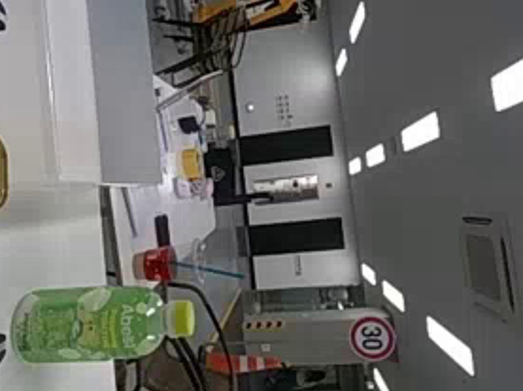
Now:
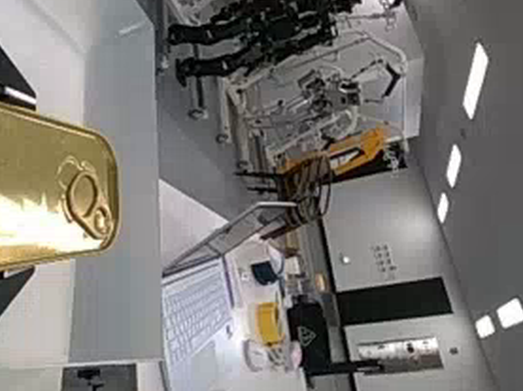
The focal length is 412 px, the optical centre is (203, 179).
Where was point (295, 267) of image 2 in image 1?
[212, 119]
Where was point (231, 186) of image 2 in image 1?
[151, 34]
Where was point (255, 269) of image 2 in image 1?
[182, 122]
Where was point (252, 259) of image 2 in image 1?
[179, 114]
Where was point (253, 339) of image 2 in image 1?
[180, 175]
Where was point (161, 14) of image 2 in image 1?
out of view
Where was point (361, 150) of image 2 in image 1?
out of view
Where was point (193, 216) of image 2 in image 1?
hidden
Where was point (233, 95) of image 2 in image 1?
out of view
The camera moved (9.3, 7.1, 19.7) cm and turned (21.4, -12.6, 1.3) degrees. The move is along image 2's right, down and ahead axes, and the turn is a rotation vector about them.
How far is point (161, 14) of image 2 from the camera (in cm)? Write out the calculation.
Match in image 1: out of view, so can't triangulate
Estimated depth ≈ 290.7 cm
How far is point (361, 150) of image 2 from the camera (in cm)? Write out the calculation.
Match in image 1: out of view, so can't triangulate
Estimated depth ≈ 534.8 cm
